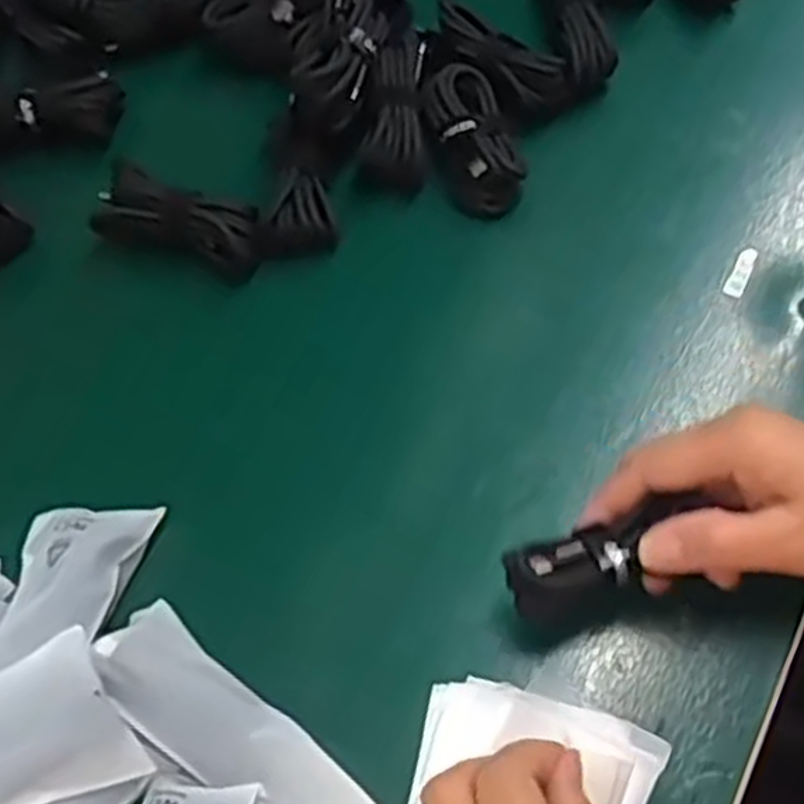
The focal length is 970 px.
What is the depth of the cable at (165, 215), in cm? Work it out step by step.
Edge pixels: (99, 198), (260, 256)
Real size ≈ 8.1 cm
Size in pixels = √((260 - 99)² + (256 - 198)²) = 171 px
Depth = focal length · real size / size in pixels = 970 · 8.1 / 171 = 45.9 cm
